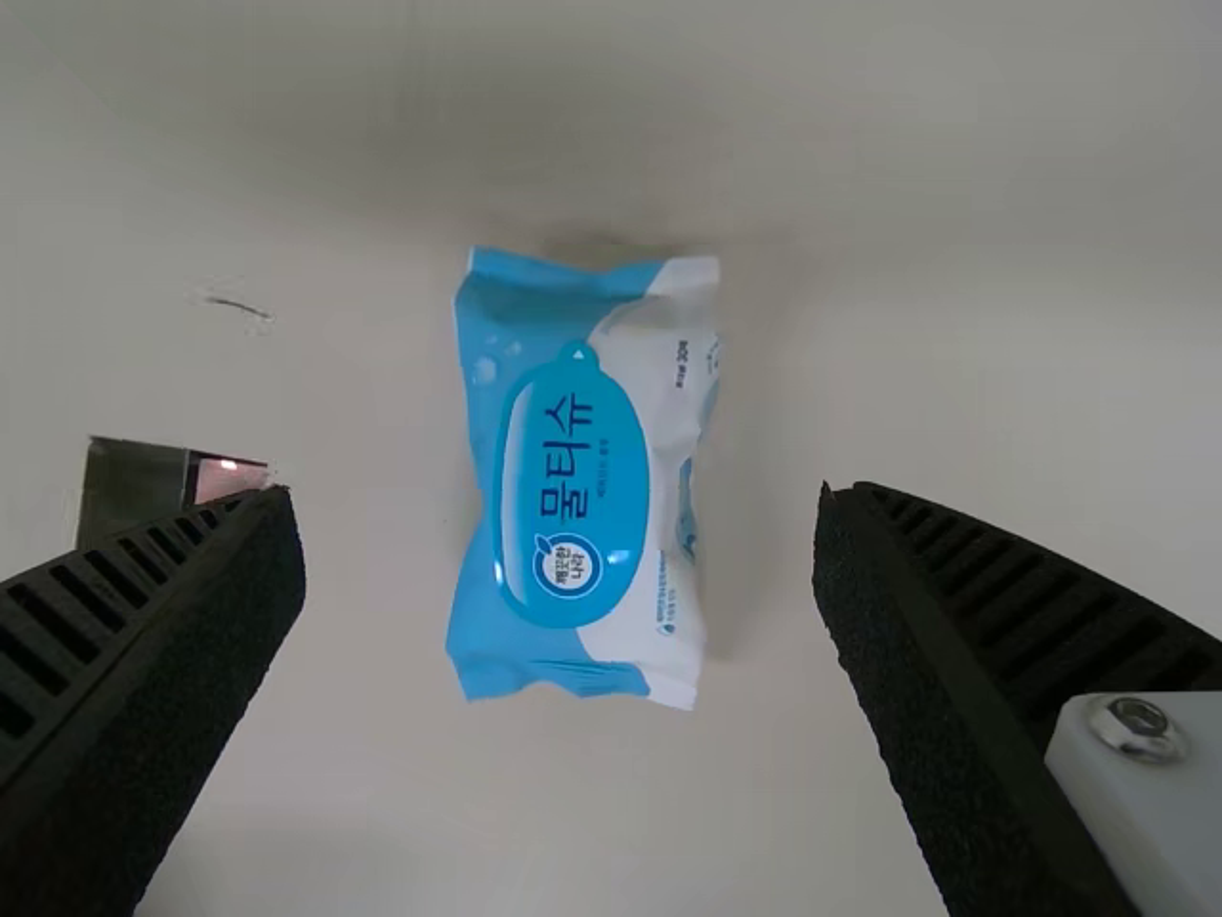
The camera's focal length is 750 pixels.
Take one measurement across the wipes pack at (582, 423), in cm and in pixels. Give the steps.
Physical size: about 13.6 cm
Opposite edges: (572, 689), (589, 273)
Size in pixels = sqrt((589 - 572)^2 + (689 - 273)^2) = 416 px
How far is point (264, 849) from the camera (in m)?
0.286
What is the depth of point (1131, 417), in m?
0.267
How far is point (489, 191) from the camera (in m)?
0.273
